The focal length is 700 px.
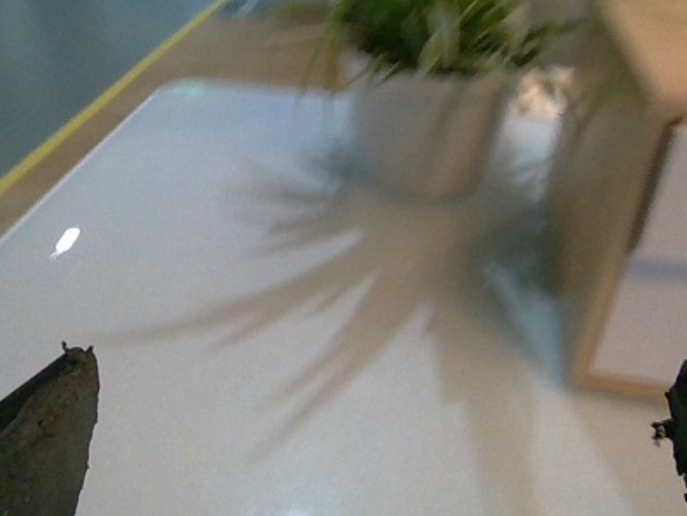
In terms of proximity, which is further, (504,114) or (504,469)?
(504,114)

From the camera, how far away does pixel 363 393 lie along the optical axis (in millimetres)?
462

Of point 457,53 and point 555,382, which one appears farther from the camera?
point 457,53

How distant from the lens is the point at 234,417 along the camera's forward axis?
43.8cm

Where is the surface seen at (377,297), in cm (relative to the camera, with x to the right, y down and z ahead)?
(2.6, 3.0, 54.7)

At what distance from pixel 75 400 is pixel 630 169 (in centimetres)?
34.5

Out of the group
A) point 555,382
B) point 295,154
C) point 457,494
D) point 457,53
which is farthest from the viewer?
point 295,154

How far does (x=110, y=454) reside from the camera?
16.06 inches

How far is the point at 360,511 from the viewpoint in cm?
39.0

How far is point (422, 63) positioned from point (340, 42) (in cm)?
9.3

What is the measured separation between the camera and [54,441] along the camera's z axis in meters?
0.085

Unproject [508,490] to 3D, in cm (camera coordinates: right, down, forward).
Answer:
(9.4, 13.3, 40.6)

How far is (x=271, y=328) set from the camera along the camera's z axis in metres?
0.509

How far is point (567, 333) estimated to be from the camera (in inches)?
19.19

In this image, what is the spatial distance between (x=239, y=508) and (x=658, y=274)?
10.53 inches

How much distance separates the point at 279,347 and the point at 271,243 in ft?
0.431

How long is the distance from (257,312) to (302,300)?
0.037 metres

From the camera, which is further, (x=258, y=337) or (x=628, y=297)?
(x=258, y=337)

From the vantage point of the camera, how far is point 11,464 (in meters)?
0.076

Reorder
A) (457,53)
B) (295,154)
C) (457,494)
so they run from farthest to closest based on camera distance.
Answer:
(295,154)
(457,53)
(457,494)

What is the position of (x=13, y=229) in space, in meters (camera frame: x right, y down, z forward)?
(-0.289, -0.025, 0.595)

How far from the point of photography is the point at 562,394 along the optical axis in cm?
46.9

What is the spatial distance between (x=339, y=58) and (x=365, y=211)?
0.143 metres
